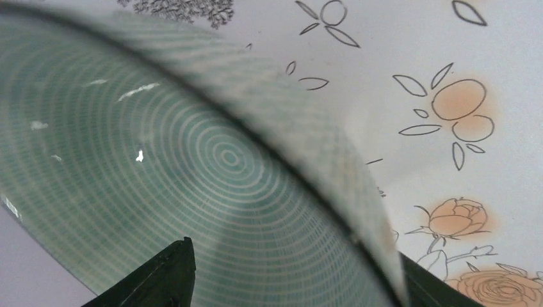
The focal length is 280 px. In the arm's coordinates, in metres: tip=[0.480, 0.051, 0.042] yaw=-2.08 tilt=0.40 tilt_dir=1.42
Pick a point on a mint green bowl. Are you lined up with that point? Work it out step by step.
Mint green bowl: at (168, 145)
Where the gripper would land: (289, 227)
Offset right in the picture: about -0.052 m
Offset up in the picture: about 0.025 m
Picture right, in the arm's axes = (cos(yaw), sin(yaw)) = (cos(-2.08), sin(-2.08)) = (-0.487, -0.873)
Picture up, in the arm's axes = (-sin(yaw), cos(yaw)) = (0.873, -0.487)
Move = offset right * picture right + offset up * picture up = -0.052 * (-0.487, -0.873) + 0.025 * (0.873, -0.487) = (0.047, 0.033) m
New position = tip + move = (0.480, 0.051) + (0.047, 0.033) = (0.527, 0.084) m
Distance to move = sqrt(0.047^2 + 0.033^2) = 0.057 m
Lined up (within 0.02 m)? 0.057 >= 0.02, so no
